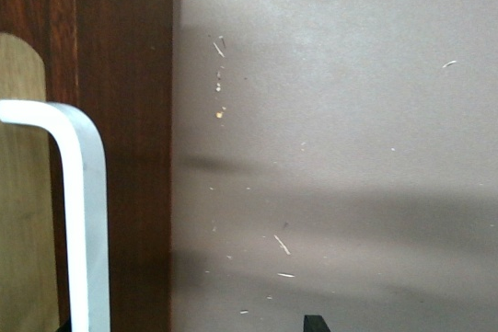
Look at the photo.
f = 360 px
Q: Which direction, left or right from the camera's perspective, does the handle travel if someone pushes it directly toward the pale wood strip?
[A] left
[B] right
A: [A] left
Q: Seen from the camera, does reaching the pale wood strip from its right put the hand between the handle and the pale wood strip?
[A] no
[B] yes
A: [B] yes
